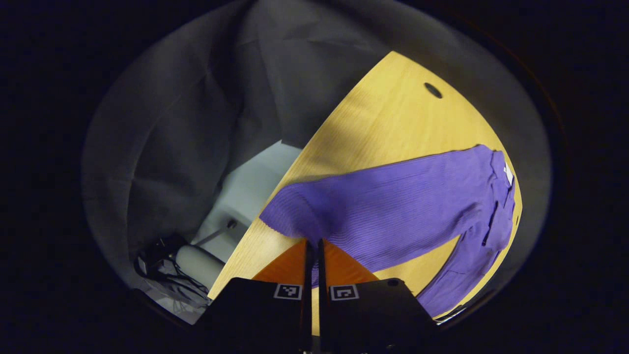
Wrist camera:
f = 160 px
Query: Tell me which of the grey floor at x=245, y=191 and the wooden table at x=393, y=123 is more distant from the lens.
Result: the grey floor
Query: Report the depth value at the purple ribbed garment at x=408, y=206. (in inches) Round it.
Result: 6 in
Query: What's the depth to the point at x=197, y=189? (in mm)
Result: 483 mm
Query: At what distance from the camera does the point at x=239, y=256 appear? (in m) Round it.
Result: 0.14 m
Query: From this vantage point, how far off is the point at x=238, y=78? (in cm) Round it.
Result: 37 cm
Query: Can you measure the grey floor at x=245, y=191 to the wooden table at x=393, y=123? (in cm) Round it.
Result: 70 cm
